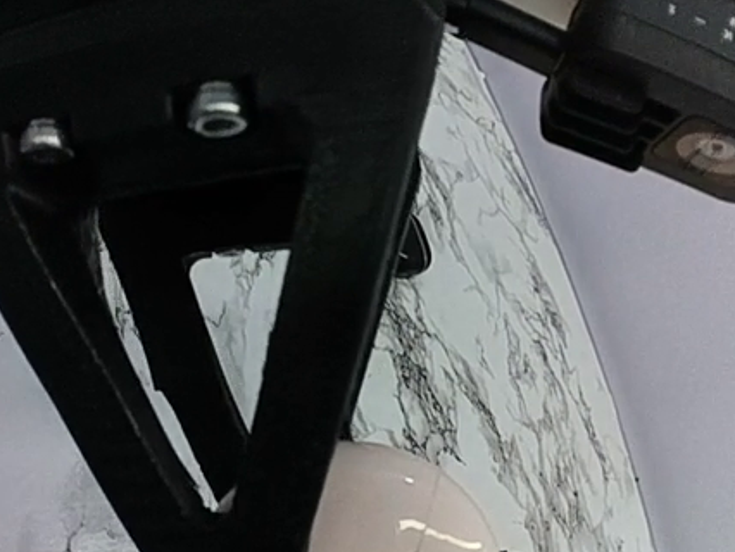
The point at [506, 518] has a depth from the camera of 41.2 centimeters.
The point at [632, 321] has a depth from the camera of 62.4 centimeters.
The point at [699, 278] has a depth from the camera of 56.9 centimeters.
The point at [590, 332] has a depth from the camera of 66.2 centimeters.
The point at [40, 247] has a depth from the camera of 6.1 centimeters.
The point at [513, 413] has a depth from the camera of 47.3 centimeters.
